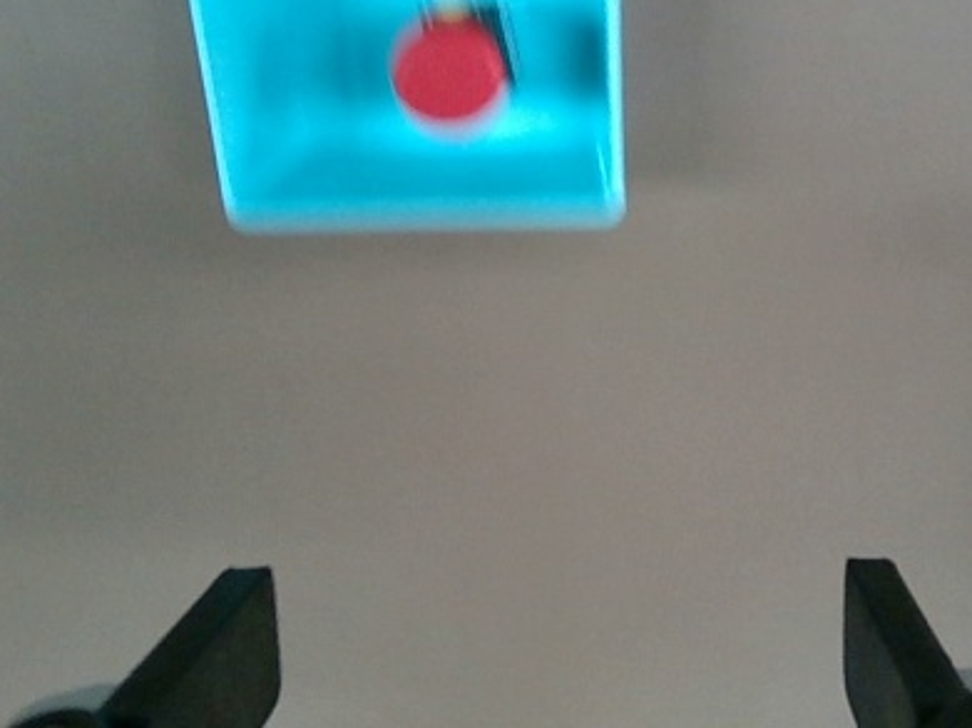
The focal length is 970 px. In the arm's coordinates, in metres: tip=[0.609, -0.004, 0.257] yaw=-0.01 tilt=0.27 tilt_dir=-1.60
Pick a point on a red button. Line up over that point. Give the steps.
Red button: at (448, 73)
Going straight down, the gripper lands at: (599, 199)
Error right in the picture ~ -0.049 m
Error up in the picture ~ 0.051 m
Picture right, in the arm's axes = (cos(yaw), sin(yaw)) = (cos(-0.01), sin(-0.01)) = (1.000, -0.010)
Picture up, in the arm's axes = (-sin(yaw), cos(yaw)) = (0.010, 1.000)
Move = error right * picture right + error up * picture up = -0.049 * (1.000, -0.010) + 0.051 * (0.010, 1.000) = (-0.048, 0.051) m
Goal = tip + move = (0.609, -0.004) + (-0.048, 0.051) = (0.561, 0.047) m
Length of the move = sqrt((-0.048)**2 + 0.051**2) = 0.070 m
Lined up already (within 0.02 m)? 0.070 >= 0.02, so no
